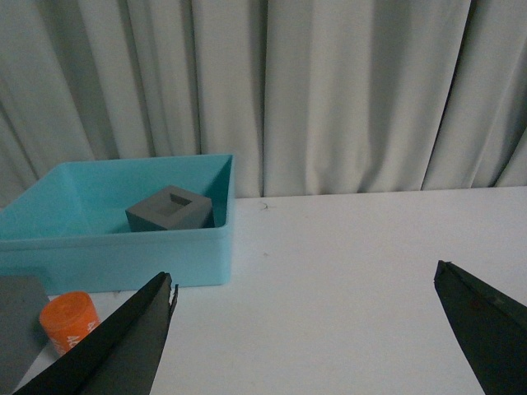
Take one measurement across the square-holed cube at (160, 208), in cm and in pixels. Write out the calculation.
True size ≈ 12.1 cm
Opposite edges: (126, 210), (210, 206)
Size in the image = √((210 − 126)² + (210 − 206)²) = 84 px
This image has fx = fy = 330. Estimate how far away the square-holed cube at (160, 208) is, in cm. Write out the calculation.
Depth = focal length × true size ÷ size in the image = 330 × 12.1 ÷ 84 = 47.5 cm
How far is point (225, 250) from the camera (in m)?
0.419
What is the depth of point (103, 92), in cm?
51.8
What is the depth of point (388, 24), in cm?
49.2
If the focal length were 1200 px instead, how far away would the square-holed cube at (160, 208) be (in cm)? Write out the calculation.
Depth = focal length × true size ÷ size in the image = 1200 × 12.1 ÷ 84 = 172.9 cm
